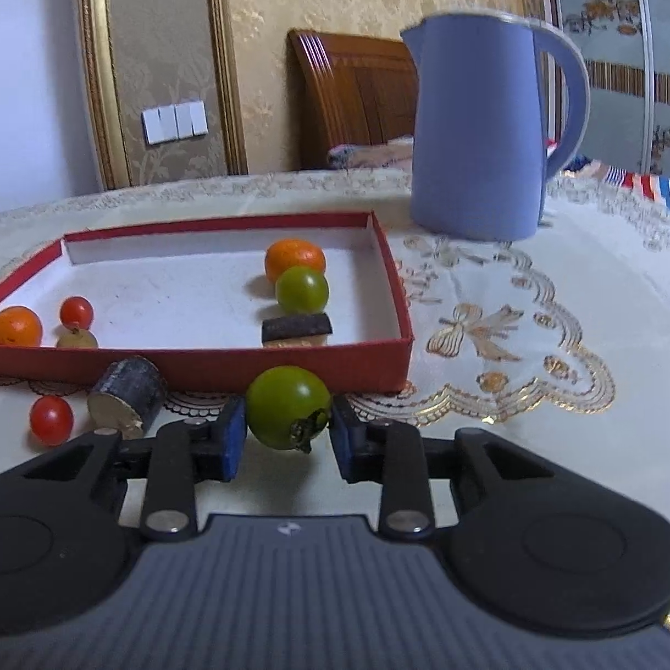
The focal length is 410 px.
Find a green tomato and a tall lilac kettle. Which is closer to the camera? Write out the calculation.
Green tomato: at (288, 400), depth ≈ 13.2 cm
Tall lilac kettle: at (483, 170), depth ≈ 34.5 cm
Comparison: 13.2 < 34.5
Answer: green tomato
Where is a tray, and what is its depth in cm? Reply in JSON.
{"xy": [178, 294], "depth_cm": 31.7}
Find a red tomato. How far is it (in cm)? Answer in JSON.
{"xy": [50, 413], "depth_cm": 18.2}
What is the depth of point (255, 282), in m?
0.321
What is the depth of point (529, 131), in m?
0.324
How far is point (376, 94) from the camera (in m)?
1.274
